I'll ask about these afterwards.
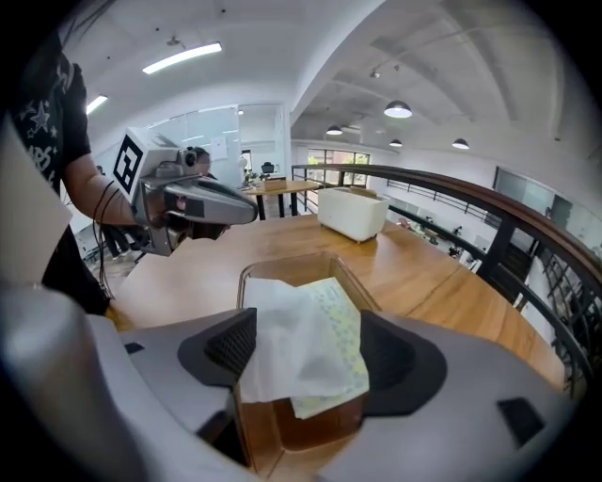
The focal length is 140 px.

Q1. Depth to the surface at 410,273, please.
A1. Estimated at 32.8 cm.

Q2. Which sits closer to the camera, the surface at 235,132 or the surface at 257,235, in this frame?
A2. That would be the surface at 257,235.

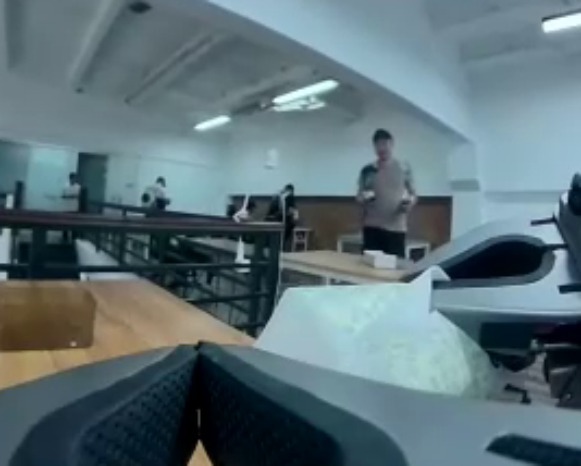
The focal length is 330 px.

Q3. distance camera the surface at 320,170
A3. It's about 669.3 cm away.

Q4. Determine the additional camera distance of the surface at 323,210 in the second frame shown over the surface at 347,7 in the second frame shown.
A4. Depth difference is 409.9 cm.

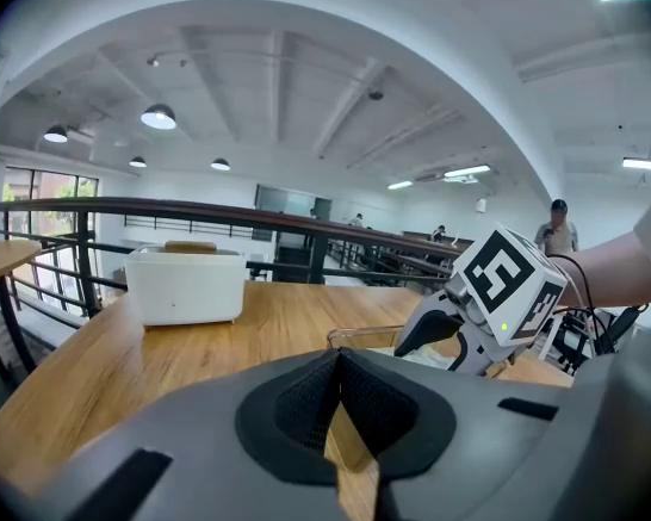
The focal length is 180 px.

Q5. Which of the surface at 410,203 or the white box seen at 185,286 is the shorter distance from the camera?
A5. The closer one is the white box seen at 185,286.

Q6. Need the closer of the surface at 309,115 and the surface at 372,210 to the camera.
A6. I'd say the surface at 309,115.

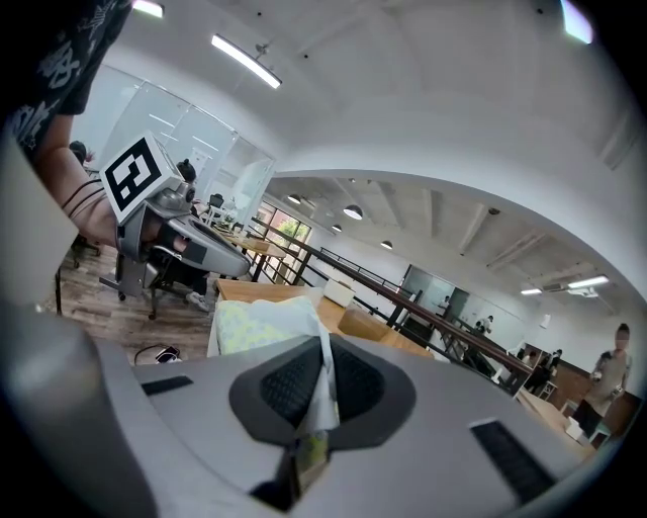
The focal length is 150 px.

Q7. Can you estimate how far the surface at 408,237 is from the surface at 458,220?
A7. Approximately 270.9 cm.

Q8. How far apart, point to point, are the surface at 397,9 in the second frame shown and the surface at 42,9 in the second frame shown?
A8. Around 495.2 cm.

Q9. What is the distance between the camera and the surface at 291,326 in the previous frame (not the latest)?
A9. 40.7 cm.

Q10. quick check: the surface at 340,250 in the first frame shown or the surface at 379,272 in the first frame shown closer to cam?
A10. It's the surface at 379,272 in the first frame shown.

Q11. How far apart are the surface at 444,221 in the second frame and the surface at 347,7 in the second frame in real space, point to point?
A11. approx 400.9 cm

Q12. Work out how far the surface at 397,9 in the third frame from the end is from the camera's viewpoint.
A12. Its depth is about 323.1 cm.

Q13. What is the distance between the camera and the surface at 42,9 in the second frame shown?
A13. Its depth is about 328.7 cm.

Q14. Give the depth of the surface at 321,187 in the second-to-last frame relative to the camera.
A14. The camera is 645.7 cm from the surface at 321,187 in the second-to-last frame.

